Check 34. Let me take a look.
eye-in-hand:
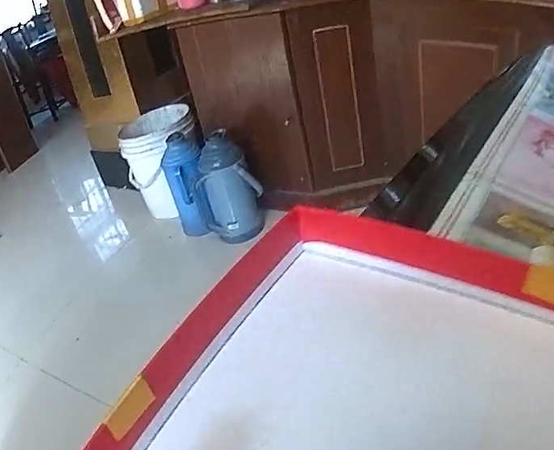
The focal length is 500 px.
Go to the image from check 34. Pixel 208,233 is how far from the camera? 5.7 ft
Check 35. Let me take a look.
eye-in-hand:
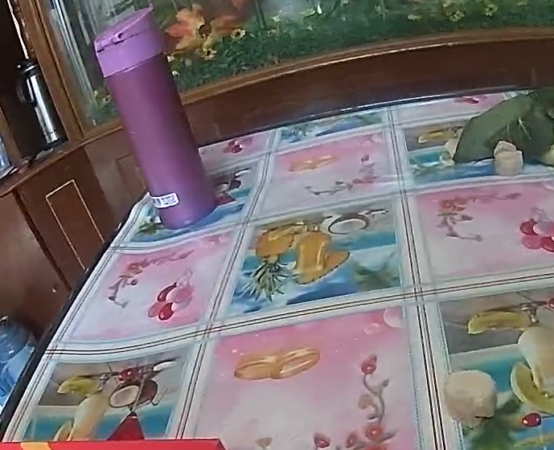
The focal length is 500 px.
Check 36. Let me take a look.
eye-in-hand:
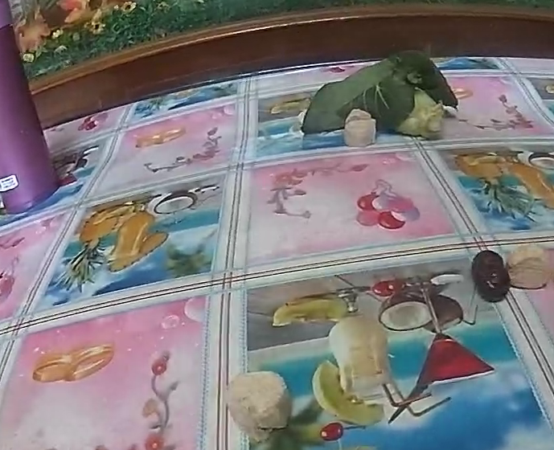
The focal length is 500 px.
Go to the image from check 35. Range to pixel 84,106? 4.6 ft
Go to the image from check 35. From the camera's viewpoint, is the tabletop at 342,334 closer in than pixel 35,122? Yes
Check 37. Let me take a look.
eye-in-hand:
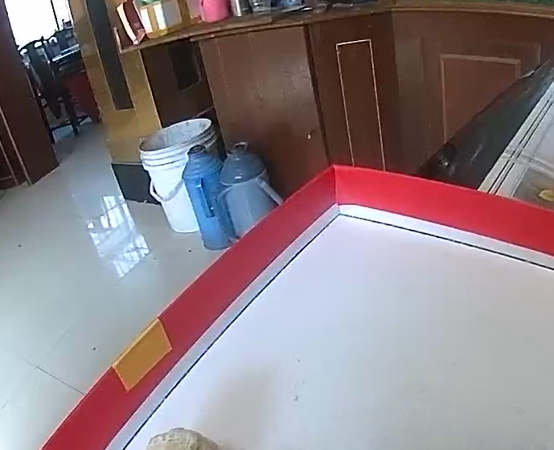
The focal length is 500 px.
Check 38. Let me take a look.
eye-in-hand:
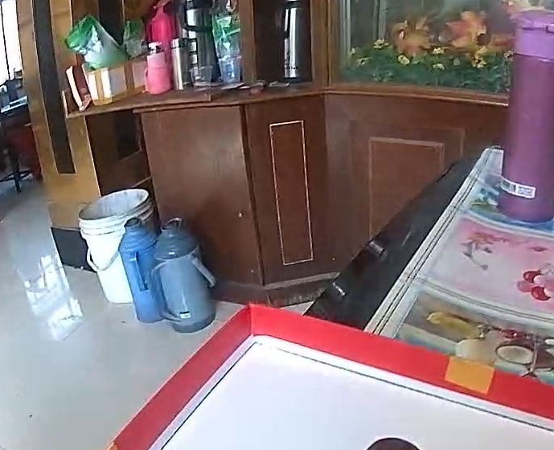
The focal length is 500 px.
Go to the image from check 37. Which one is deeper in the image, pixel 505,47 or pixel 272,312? Pixel 505,47
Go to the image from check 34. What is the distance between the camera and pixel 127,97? 6.4 ft
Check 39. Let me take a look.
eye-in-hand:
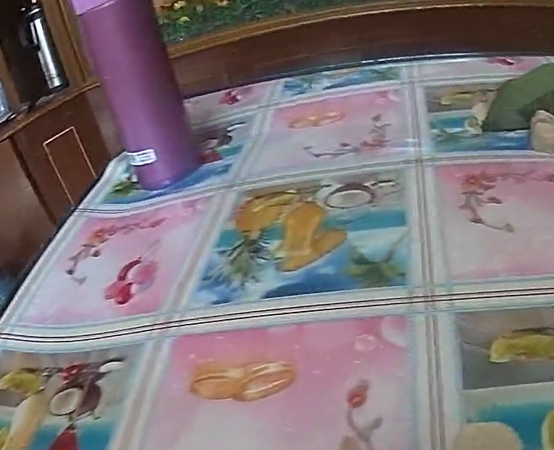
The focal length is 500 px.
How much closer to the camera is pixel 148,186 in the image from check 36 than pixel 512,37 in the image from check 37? 2.4 ft
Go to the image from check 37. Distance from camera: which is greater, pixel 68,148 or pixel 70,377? Pixel 68,148
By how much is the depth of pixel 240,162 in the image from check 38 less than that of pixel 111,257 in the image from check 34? 1.0 ft
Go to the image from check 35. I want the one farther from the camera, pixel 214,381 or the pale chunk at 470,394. Pixel 214,381
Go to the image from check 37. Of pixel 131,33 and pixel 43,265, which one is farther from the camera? Pixel 43,265
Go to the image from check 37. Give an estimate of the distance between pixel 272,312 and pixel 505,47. 4.1 ft
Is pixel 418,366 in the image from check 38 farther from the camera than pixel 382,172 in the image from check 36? No
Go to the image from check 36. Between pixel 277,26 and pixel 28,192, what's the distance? 2.9 ft
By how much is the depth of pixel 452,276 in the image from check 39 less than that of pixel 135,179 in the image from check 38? 6.1 ft
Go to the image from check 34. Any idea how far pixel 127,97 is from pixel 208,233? 2.3 ft
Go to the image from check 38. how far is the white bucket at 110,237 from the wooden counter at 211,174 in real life 1.5 ft
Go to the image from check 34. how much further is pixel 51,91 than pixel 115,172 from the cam 5.1 ft
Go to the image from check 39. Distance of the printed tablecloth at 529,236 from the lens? 0.8 ft
